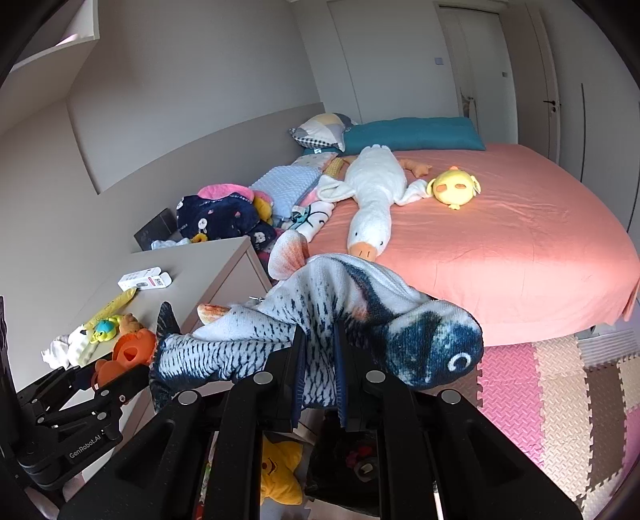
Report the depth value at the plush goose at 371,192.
About 87.1cm

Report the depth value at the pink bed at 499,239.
About 64.4cm

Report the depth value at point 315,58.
About 196.2cm

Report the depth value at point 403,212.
About 88.3cm

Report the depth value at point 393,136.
About 151.9cm

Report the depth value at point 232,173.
About 106.1cm

